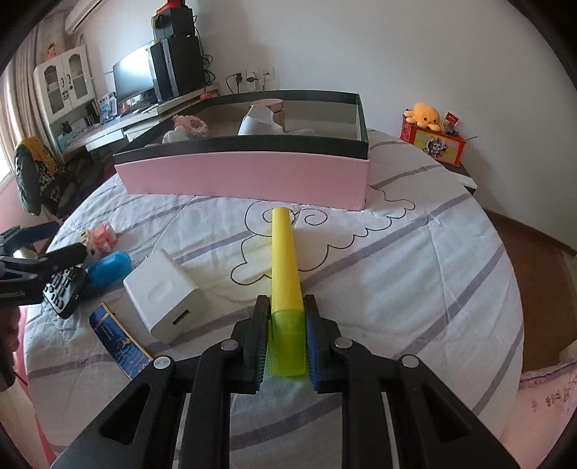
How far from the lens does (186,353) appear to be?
0.104 meters

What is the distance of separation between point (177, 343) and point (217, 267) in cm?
5.6

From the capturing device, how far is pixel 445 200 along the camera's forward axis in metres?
0.172

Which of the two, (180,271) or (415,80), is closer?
(180,271)

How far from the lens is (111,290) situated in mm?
133

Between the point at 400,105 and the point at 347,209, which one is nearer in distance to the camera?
the point at 347,209

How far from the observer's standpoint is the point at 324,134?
0.919ft

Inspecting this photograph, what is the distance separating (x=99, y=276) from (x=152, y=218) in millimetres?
79

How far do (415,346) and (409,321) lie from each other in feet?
0.051

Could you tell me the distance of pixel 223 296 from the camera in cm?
12.8

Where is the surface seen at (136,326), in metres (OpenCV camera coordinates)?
(-0.095, 0.051, 0.114)

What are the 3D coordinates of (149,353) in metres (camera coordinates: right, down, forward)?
(-0.079, 0.063, 0.102)

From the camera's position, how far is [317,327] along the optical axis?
0.281ft

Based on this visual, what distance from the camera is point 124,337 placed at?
97mm

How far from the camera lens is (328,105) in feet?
0.988

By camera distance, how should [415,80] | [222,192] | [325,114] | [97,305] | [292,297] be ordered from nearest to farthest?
[292,297], [97,305], [222,192], [325,114], [415,80]

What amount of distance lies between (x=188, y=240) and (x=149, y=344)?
0.085m

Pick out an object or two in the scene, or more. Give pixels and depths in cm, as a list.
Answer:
- yellow plush toy (426,114): 73.9 cm
- red box (435,144): 81.0 cm
